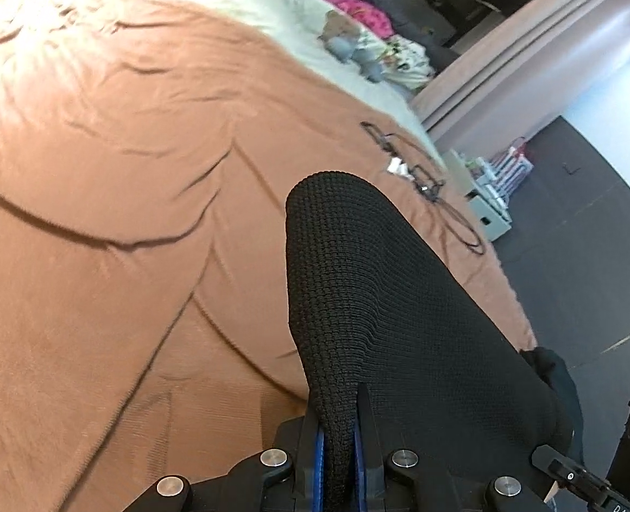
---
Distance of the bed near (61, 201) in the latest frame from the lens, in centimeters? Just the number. 22.3
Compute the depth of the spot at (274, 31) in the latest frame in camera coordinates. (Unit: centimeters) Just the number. 74.4
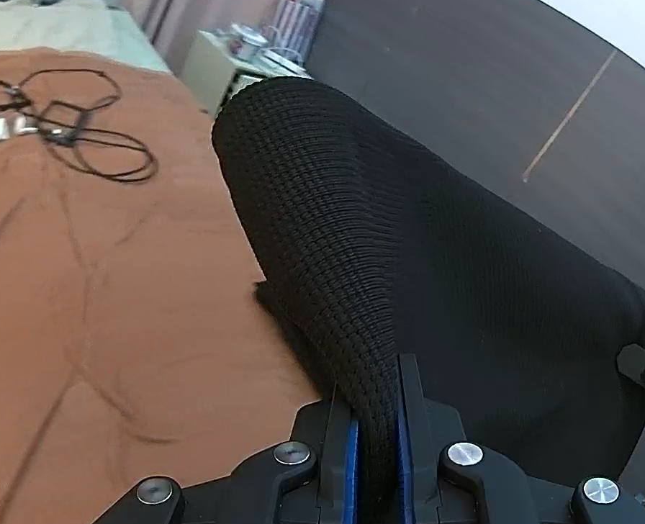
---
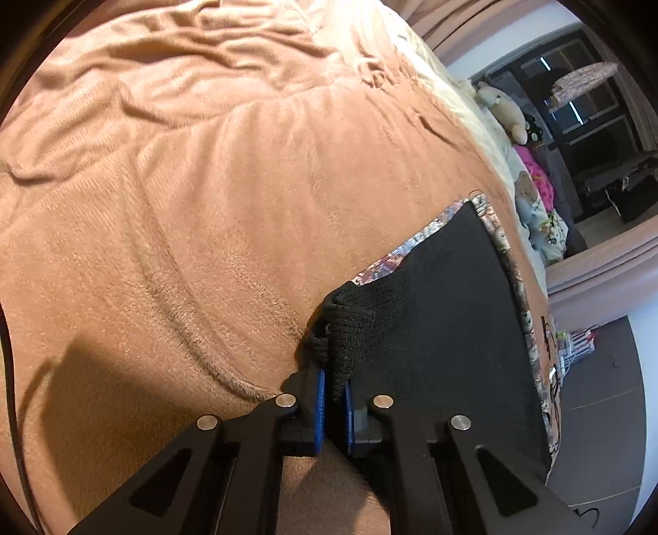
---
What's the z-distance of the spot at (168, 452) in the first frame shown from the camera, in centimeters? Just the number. 17.1
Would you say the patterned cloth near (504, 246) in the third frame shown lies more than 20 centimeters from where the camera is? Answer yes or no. Yes.
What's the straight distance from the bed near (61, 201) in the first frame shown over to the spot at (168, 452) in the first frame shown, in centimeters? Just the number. 21.9
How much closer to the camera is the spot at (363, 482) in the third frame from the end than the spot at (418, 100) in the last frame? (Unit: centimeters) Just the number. 33.8
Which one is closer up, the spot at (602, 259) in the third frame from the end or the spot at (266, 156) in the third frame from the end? spot at (266, 156) in the third frame from the end
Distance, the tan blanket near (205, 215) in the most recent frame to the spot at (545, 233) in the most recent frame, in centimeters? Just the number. 166.0
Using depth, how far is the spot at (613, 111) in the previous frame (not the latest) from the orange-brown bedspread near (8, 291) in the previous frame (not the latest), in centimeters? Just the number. 141.7
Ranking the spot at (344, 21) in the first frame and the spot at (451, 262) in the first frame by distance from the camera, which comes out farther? spot at (344, 21) in the first frame
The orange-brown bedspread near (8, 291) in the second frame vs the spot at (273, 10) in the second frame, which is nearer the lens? orange-brown bedspread near (8, 291) in the second frame
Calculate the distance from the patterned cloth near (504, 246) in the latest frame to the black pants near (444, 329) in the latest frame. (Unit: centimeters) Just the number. 20.1
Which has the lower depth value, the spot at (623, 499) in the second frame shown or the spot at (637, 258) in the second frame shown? spot at (623, 499) in the second frame shown
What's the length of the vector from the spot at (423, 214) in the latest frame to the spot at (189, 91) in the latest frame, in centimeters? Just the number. 20.8
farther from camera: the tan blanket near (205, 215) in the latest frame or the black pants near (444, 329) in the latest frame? black pants
